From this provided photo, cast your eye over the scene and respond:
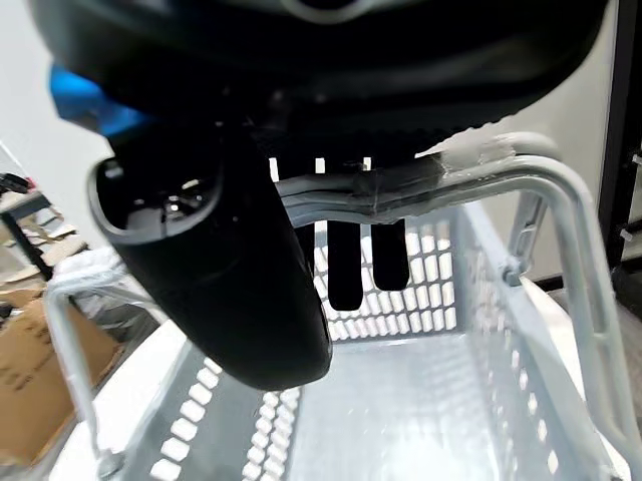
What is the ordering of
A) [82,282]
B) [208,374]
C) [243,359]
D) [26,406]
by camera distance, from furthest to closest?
[26,406] > [208,374] > [82,282] > [243,359]

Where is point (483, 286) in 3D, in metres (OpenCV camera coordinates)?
(0.140, 0.031, 0.261)

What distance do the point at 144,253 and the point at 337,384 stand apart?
38.8cm

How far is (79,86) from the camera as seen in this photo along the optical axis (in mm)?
50

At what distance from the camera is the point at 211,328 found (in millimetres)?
68

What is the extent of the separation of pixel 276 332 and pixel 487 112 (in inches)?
2.62

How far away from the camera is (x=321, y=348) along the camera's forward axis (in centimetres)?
8.8

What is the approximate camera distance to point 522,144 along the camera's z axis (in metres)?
0.095

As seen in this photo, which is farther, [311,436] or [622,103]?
[622,103]

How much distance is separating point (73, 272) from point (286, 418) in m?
0.296

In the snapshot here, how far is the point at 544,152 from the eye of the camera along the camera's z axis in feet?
0.312

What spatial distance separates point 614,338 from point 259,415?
0.317 metres

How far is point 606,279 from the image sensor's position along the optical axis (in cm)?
10.4

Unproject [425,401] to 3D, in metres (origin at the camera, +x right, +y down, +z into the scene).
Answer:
(0.118, 0.169, 0.339)

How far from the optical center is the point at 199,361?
28.5 cm

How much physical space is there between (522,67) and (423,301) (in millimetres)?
351

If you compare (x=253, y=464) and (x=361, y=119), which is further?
(x=253, y=464)

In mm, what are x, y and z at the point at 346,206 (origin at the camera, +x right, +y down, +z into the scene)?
(8, -14, 97)

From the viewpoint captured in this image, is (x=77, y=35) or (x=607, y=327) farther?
(x=607, y=327)

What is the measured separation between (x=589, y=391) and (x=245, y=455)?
29.7cm

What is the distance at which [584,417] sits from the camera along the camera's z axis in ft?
0.427

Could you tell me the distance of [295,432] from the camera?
1.199 ft

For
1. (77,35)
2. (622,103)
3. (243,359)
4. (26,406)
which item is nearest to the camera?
(77,35)
